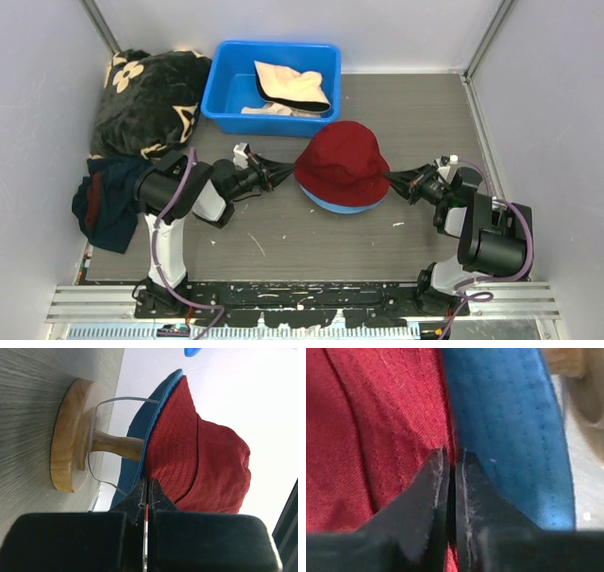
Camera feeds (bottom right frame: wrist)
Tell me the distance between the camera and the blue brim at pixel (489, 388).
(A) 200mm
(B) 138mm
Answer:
B
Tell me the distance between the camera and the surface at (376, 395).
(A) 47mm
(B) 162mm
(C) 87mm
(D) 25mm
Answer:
B
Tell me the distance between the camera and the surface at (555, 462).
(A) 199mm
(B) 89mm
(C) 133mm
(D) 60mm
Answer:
C
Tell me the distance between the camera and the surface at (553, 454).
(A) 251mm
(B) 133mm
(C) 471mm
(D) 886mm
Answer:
B
